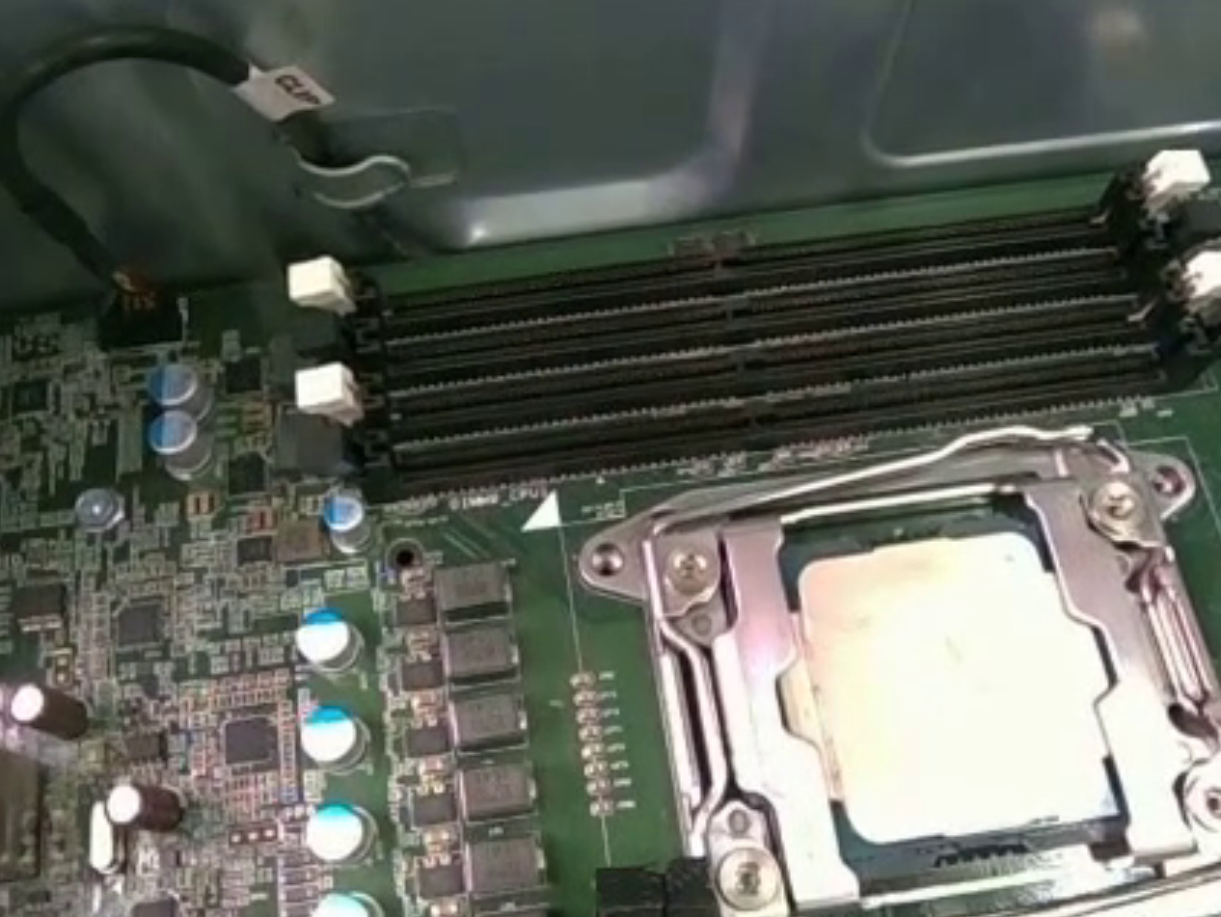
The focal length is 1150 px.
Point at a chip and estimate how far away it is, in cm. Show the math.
Pixel: (475, 588)
Edges: (437, 595), (508, 585)
Span in the image = sqrt((508 - 437)^2 + (595 - 585)^2) = 72 px
True span ≈ 1.1 cm
Depth = focal length * true span / span in the image = 1150 * 1.1 / 72 = 17.6 cm
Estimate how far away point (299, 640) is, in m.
0.17
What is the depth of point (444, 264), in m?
0.21
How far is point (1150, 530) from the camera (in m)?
0.18
